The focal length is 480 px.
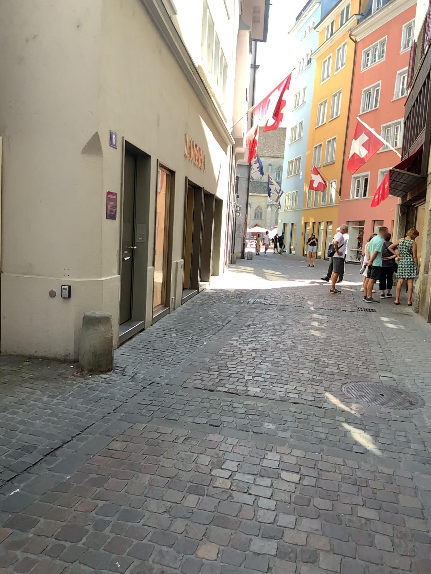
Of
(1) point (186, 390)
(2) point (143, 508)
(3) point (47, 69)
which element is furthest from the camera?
(3) point (47, 69)

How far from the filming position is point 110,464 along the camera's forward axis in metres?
2.79

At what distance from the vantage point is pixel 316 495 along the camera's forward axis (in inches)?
102

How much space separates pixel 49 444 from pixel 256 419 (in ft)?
4.86

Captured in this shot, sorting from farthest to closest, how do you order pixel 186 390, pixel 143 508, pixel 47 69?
pixel 47 69 > pixel 186 390 > pixel 143 508

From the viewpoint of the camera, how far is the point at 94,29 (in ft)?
14.8

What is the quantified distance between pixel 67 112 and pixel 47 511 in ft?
11.8

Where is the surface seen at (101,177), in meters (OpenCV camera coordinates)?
(-1.13, -1.06, 4.70)

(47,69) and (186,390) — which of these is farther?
(47,69)

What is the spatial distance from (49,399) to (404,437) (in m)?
2.69

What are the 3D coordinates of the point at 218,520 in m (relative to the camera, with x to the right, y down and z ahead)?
(0.01, 1.13, 2.31)

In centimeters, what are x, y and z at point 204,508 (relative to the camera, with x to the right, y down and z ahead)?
(-6, 112, 240)

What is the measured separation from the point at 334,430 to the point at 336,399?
73 cm

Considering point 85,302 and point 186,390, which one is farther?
point 85,302

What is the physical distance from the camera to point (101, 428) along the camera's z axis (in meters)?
3.30

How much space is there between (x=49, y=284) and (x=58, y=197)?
2.83 ft

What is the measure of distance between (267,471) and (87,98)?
11.9 ft

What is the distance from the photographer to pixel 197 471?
2.77 meters

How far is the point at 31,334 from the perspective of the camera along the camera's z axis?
15.6 feet

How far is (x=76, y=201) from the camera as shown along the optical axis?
183 inches

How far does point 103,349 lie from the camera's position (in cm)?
451

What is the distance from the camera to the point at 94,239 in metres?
4.74
